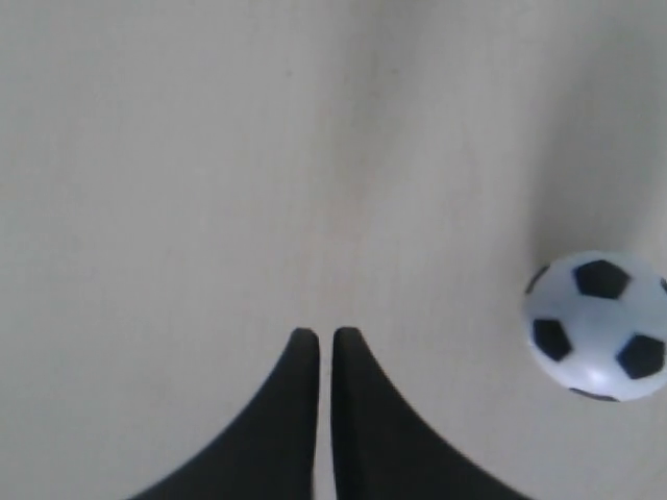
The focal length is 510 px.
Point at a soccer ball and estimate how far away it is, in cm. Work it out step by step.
Location: (597, 325)
Opposite edges: (594, 251), (594, 397)
Size in the image = 397 - 251 = 146 px
Physical size ~ 3.3 cm
Distance = focal length * physical size / size in the image = 510 * 3.3 / 146 = 11.5 cm
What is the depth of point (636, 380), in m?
0.111
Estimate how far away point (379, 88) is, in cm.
13.5
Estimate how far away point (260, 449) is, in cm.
7.0
